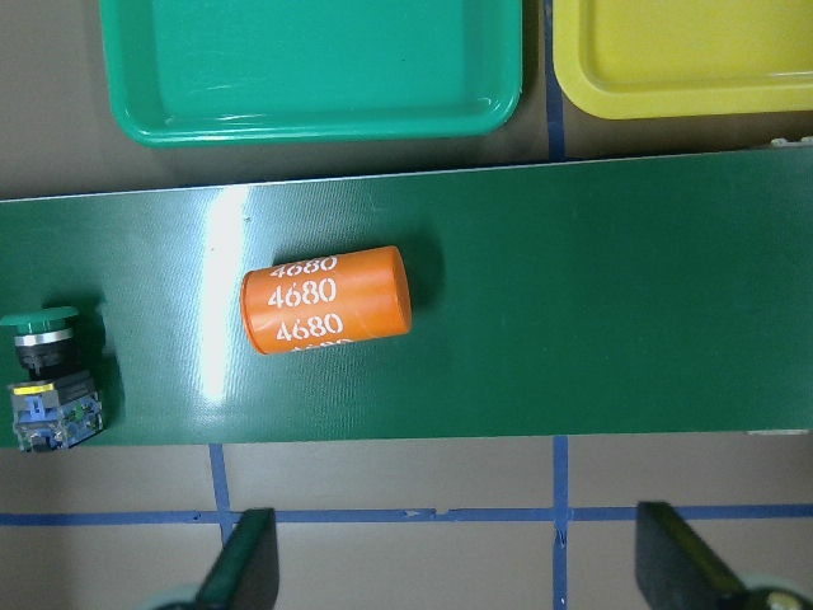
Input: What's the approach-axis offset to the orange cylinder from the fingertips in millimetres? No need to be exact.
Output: 137 millimetres
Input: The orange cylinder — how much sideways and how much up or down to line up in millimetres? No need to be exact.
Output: 55 millimetres to the left and 48 millimetres up
